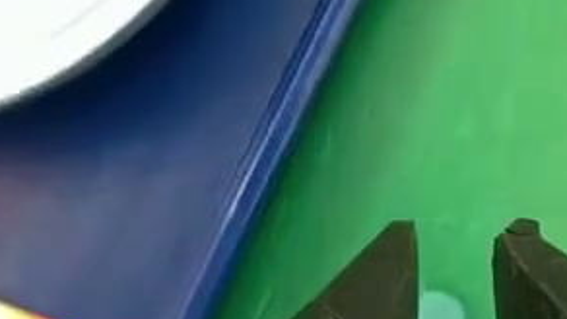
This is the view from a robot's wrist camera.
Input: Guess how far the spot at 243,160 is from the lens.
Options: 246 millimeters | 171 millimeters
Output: 246 millimeters
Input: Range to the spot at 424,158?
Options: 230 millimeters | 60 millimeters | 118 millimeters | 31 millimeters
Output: 230 millimeters
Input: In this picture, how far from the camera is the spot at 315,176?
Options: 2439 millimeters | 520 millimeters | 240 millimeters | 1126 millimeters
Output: 240 millimeters
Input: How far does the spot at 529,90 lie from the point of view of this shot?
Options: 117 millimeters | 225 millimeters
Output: 225 millimeters
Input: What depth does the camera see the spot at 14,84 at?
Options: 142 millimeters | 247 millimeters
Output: 247 millimeters
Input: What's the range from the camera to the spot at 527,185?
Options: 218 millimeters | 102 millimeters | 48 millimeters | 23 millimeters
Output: 218 millimeters
